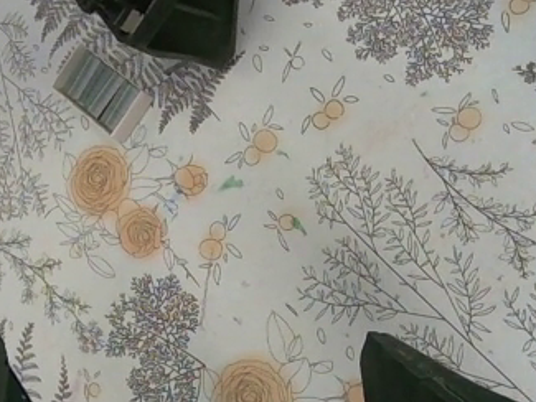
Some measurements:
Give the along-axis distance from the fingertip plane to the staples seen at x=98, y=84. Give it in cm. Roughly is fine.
roughly 22 cm
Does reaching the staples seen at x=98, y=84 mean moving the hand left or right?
left
